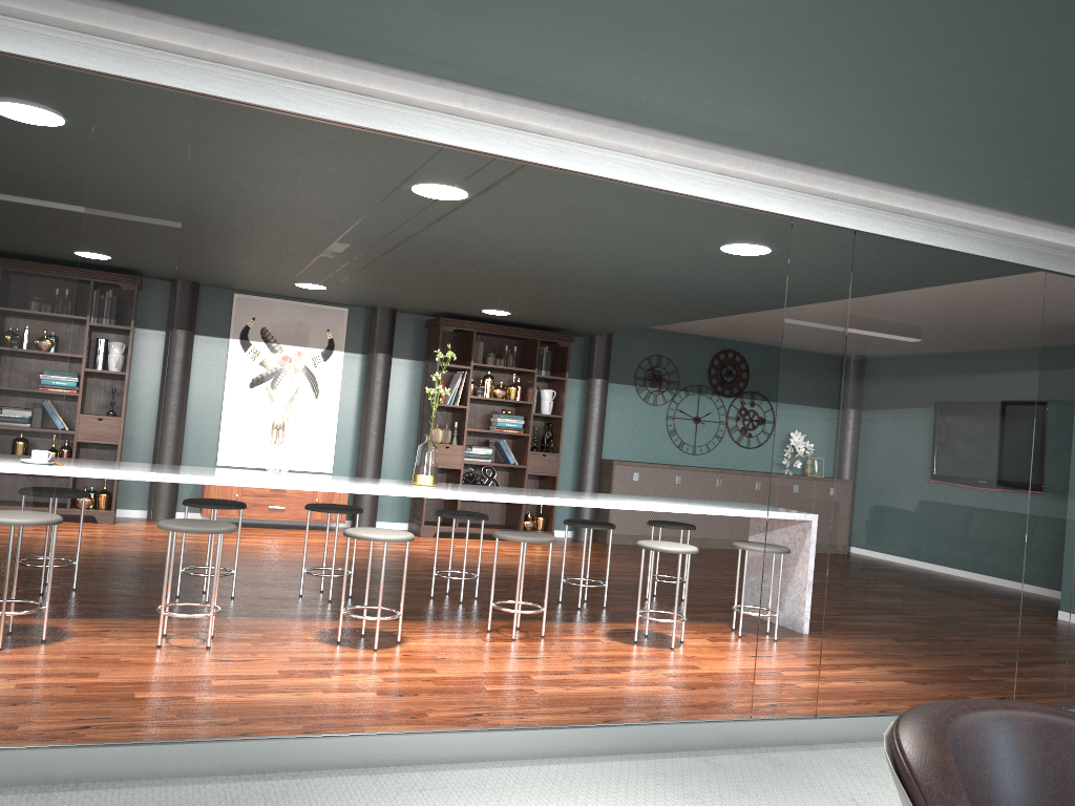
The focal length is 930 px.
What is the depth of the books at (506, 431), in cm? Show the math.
Endpoints: (488, 429), (523, 431)
Actual size ≈ 32.9 cm
Apparent size = √((523 − 488)² + (431 − 429)²) = 35 px
Depth = focal length × actual size ÷ apparent size = 930 × 32.9 ÷ 35 = 874.2 cm
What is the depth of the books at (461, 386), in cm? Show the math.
Endpoints: (465, 371), (457, 404)
Actual size ≈ 31.6 cm
Apparent size = √((465 − 457)² + (404 − 371)²) = 34 px
Depth = focal length × actual size ÷ apparent size = 930 × 31.6 ÷ 34 = 864.4 cm
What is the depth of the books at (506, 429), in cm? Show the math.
Endpoints: (489, 427), (523, 430)
Actual size ≈ 32.8 cm
Apparent size = √((523 − 489)² + (430 − 427)²) = 34 px
Depth = focal length × actual size ÷ apparent size = 930 × 32.8 ÷ 34 = 897.2 cm
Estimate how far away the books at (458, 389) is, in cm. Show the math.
Endpoints: (463, 371), (453, 405)
Actual size ≈ 32.7 cm
Apparent size = √((463 − 453)² + (405 − 371)²) = 35 px
Depth = focal length × actual size ÷ apparent size = 930 × 32.7 ÷ 35 = 868.9 cm
